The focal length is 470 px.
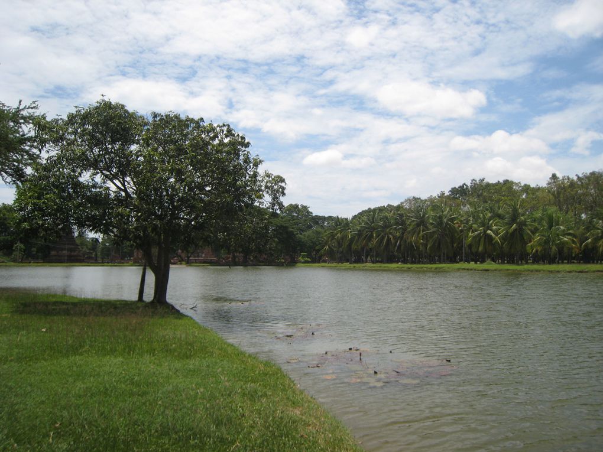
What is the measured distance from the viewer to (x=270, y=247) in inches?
1133

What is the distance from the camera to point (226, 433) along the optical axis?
7.37m

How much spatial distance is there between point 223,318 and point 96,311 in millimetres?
7023

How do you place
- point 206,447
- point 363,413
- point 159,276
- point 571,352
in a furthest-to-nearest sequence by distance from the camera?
point 159,276 → point 571,352 → point 363,413 → point 206,447

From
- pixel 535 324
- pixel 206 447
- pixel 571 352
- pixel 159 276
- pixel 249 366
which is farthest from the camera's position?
pixel 159 276

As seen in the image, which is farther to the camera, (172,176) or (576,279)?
(576,279)

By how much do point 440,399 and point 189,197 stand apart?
611 inches

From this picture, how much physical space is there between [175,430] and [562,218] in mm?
84480

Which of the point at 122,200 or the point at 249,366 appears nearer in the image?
the point at 249,366

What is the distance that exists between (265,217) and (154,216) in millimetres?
7768

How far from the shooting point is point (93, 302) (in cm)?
2747

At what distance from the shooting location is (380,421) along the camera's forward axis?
10117 millimetres

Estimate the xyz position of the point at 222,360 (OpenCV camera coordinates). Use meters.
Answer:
(-2.15, 3.67, 12.81)

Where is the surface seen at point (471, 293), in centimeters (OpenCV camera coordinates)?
(1428, 571, 3950)

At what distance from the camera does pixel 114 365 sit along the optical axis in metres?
11.0

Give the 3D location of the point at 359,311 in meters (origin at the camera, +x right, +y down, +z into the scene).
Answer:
(3.65, 5.33, 29.45)

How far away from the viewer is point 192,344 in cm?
1476

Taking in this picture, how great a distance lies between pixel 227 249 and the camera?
87.6 feet

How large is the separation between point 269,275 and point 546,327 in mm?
60167

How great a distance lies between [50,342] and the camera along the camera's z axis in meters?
13.2

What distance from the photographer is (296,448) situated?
723cm

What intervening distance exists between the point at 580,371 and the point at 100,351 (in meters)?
14.0

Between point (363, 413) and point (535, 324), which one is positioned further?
point (535, 324)
